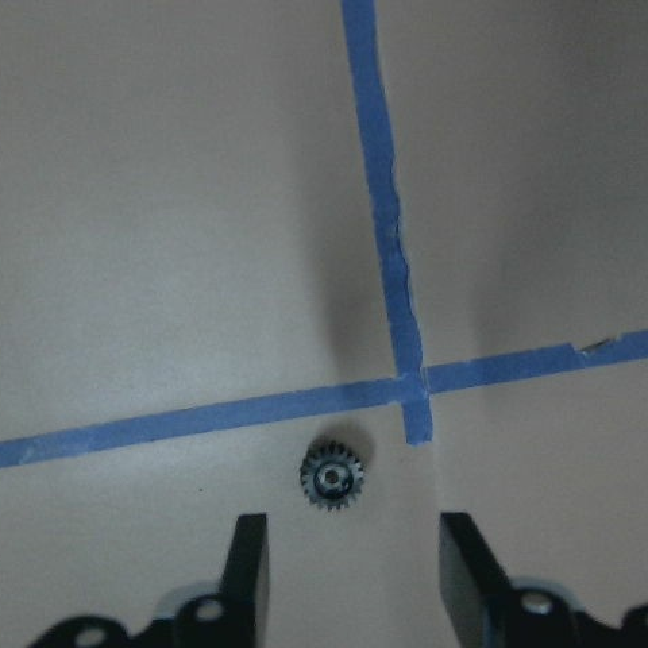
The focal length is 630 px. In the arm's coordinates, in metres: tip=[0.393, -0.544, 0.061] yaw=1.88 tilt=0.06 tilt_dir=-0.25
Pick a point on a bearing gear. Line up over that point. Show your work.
Bearing gear: at (332, 469)
Spot straight below the gripper: (347, 462)
Error right in the picture ≈ -0.006 m
Error up in the picture ≈ -0.002 m
Picture right, in the arm's axes = (cos(yaw), sin(yaw)) = (cos(1.88), sin(1.88)) = (-0.304, 0.953)
Picture up, in the arm's axes = (-sin(yaw), cos(yaw)) = (-0.953, -0.304)
Move = error right × picture right + error up × picture up = -0.006 × (-0.304, 0.953) + (-0.002) × (-0.953, -0.304) = (0.004, -0.005) m
Goal = tip + move = (0.393, -0.544) + (0.004, -0.005) = (0.397, -0.549) m
Length of the move = √(0.004² + (-0.005)²) = 0.006 m
Lined up before the move (within 0.02 m)? 0.006 < 0.02, so yes
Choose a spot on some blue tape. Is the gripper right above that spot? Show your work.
Blue tape: at (386, 205)
Spot straight below the gripper: (347, 462)
Error right in the picture ≈ 0.013 m
Error up in the picture ≈ 0.088 m
Picture right, in the arm's axes = (cos(yaw), sin(yaw)) = (cos(1.88), sin(1.88)) = (-0.304, 0.953)
Picture up, in the arm's axes = (-sin(yaw), cos(yaw)) = (-0.953, -0.304)
Move = error right × picture right + error up × picture up = 0.013 × (-0.304, 0.953) + 0.088 × (-0.953, -0.304) = (-0.088, -0.014) m
Goal = tip + move = (0.393, -0.544) + (-0.088, -0.014) = (0.305, -0.558) m
Length of the move = √((-0.088)² + (-0.014)²) = 0.089 m
Lined up (within 0.02 m)? 0.089 ≥ 0.02, so no
